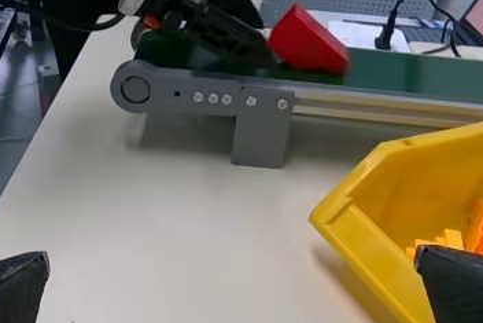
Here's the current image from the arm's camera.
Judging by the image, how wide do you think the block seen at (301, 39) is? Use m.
0.036 m

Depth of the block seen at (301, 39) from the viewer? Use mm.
399 mm

